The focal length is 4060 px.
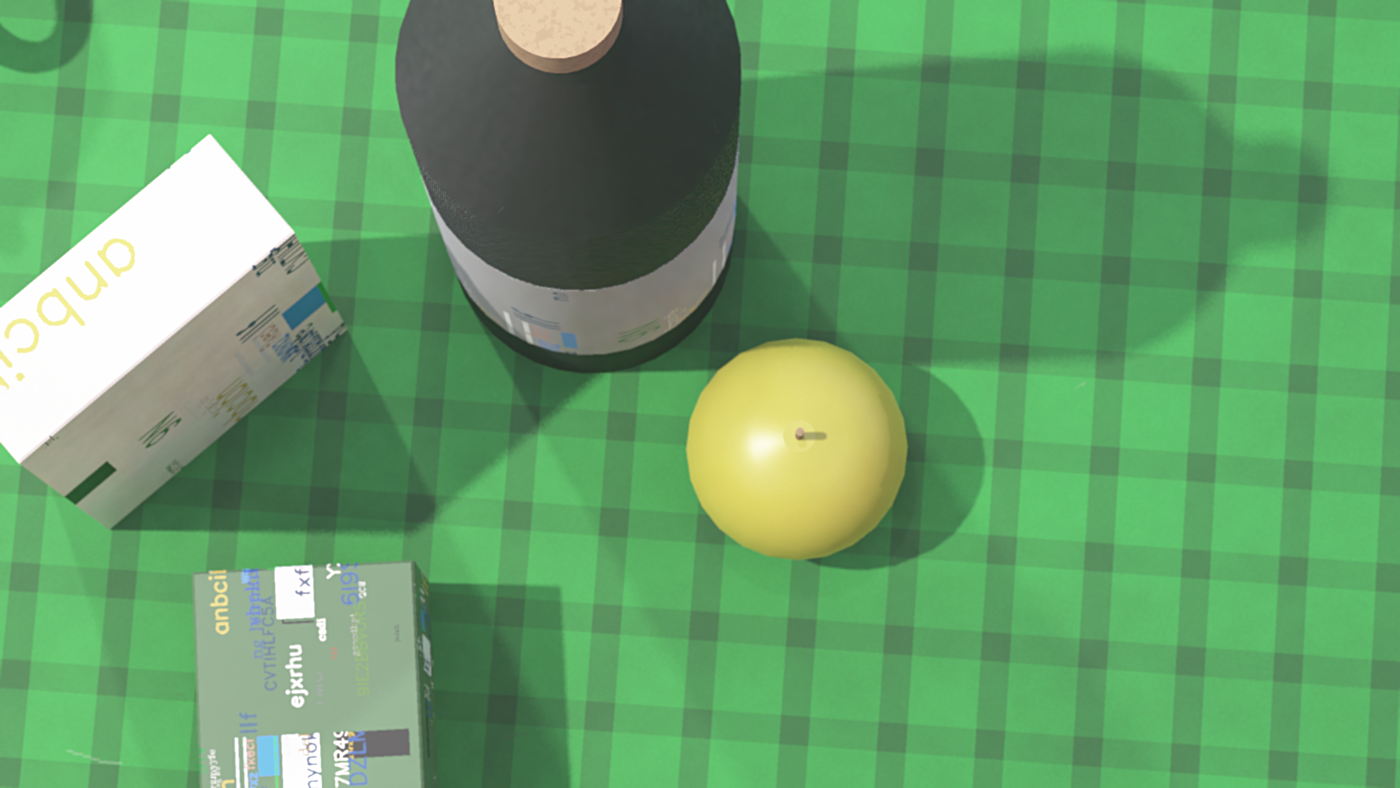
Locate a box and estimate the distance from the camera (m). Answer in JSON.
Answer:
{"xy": [157, 336], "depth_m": 1.085}

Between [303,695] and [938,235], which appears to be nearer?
[303,695]

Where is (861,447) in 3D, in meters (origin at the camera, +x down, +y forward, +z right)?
(0.016, 1.193, 0.047)

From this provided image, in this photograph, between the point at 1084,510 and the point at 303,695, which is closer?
the point at 303,695

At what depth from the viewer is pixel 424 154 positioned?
3.358 ft

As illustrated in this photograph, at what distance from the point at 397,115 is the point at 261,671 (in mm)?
194

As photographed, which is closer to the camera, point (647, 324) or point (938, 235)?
point (647, 324)

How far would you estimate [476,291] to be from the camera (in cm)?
118.1

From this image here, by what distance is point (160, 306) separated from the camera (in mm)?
1086

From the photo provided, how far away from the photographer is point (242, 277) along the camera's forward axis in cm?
109.0

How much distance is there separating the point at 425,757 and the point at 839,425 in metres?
0.155

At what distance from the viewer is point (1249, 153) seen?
1.263m

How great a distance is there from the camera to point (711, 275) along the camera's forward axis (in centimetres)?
119.2

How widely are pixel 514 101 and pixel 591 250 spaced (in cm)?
6.8

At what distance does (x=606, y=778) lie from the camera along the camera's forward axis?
123.6cm

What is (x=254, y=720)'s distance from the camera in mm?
1168

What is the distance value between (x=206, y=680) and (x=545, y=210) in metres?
0.227

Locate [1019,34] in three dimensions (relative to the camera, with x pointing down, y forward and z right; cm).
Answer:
(-11.2, 126.8, 10.0)
